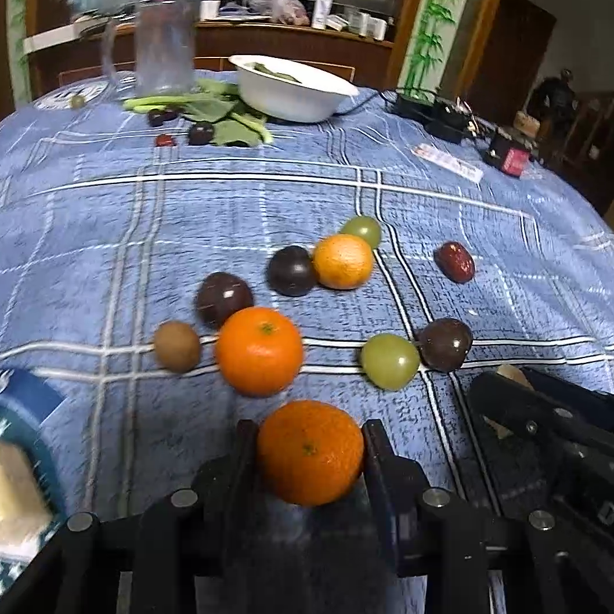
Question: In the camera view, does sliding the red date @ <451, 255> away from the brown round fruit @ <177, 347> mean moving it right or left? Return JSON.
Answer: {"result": "right"}

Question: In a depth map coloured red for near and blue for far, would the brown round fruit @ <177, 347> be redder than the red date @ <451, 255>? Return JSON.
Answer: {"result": "yes"}

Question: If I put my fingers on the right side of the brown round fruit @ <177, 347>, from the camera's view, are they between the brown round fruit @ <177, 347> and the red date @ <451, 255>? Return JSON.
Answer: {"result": "yes"}

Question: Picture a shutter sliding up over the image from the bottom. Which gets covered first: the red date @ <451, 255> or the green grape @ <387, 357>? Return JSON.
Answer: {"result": "the green grape"}

